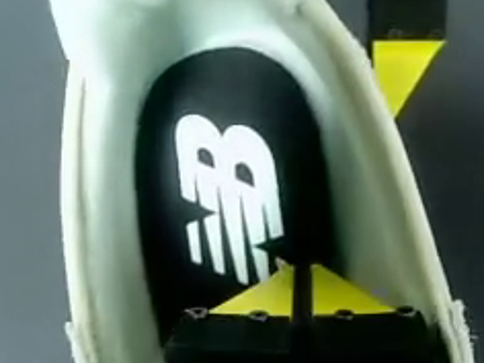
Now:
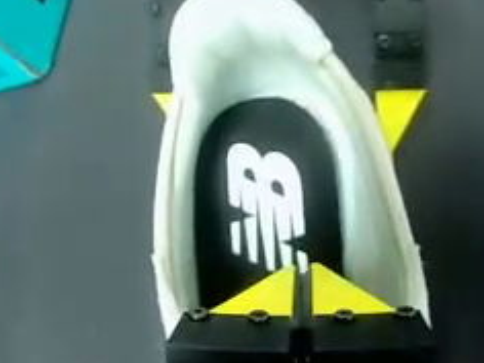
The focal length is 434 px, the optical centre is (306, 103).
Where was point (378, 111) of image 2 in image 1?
[376, 67]
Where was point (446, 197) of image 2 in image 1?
[449, 174]
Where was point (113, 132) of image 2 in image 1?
[35, 92]
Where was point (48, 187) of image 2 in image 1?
out of view
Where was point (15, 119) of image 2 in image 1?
out of view
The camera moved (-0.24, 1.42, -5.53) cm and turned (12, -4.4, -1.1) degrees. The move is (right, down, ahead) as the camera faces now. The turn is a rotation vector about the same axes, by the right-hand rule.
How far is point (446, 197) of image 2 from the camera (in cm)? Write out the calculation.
Same point in image 1: (449, 174)
Lens distortion: too large to triangulate
Depth by eye ~ 20.0 cm
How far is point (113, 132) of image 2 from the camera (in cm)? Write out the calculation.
Same point in image 1: (35, 92)
Lens distortion: too large to triangulate
Depth by eye ~ 25.1 cm
